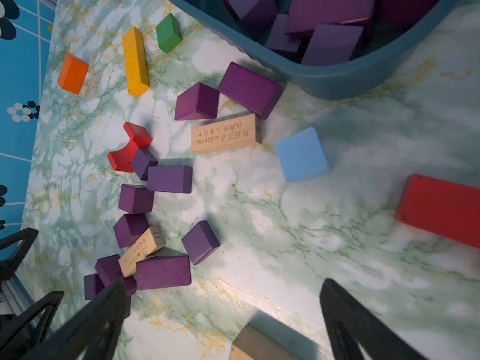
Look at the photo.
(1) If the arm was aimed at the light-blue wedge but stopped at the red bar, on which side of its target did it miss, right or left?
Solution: right
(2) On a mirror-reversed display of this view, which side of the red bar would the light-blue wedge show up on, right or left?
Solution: right
